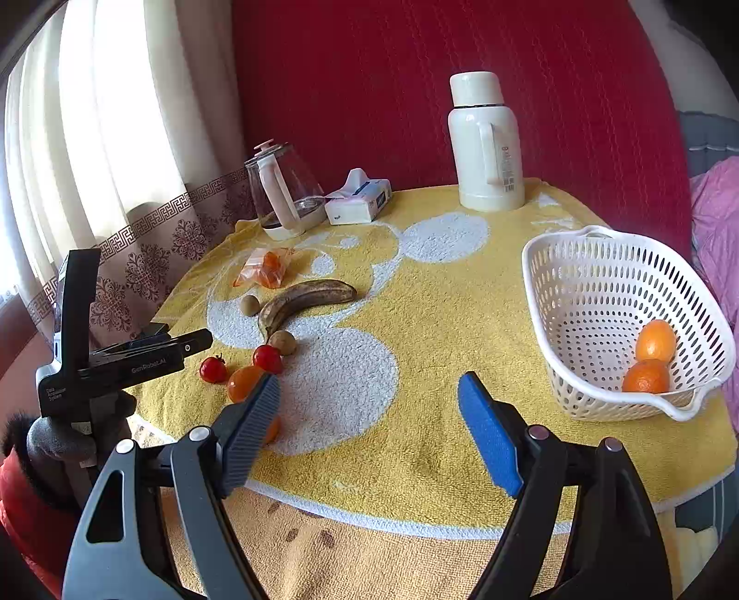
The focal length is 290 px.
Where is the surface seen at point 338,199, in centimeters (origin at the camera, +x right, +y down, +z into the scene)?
(-5.1, -19.4, 50.9)

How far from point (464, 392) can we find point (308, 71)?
3.726ft

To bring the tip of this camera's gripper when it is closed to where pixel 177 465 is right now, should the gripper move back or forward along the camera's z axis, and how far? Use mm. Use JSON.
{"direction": "back", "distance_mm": 73}

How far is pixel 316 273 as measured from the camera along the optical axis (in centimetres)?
39.8

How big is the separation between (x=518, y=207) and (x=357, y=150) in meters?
0.637

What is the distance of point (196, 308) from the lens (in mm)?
406

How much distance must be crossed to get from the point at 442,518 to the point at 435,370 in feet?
0.383

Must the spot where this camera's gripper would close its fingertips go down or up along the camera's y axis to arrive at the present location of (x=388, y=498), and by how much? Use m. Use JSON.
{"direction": "down", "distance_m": 0.079}

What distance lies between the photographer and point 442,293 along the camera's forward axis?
290mm

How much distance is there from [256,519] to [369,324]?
0.675 feet

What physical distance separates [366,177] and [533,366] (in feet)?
1.650

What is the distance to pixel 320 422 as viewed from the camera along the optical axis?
0.202 m

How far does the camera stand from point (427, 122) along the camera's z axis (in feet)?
2.453

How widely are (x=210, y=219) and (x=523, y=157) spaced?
41.25 inches

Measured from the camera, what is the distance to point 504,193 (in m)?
0.406

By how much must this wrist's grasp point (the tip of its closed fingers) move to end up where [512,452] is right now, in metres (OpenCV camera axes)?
(0.041, 0.007, -0.063)

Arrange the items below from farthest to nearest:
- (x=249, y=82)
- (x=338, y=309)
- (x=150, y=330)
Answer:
(x=249, y=82), (x=150, y=330), (x=338, y=309)

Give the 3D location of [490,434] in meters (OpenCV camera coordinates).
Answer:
(0.041, 0.044, 0.081)

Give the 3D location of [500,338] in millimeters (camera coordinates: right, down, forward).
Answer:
(114, 30, 221)

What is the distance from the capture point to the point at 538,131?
63.3 cm

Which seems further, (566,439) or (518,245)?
(518,245)

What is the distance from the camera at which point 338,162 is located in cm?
90.6

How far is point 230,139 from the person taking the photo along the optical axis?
0.896 metres

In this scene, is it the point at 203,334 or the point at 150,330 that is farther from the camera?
the point at 150,330

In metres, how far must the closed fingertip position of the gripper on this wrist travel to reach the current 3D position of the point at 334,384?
0.111

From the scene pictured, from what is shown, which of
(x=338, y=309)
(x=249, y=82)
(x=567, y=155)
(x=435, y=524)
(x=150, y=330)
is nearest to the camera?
(x=435, y=524)

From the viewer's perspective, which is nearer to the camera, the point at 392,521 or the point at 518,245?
the point at 392,521
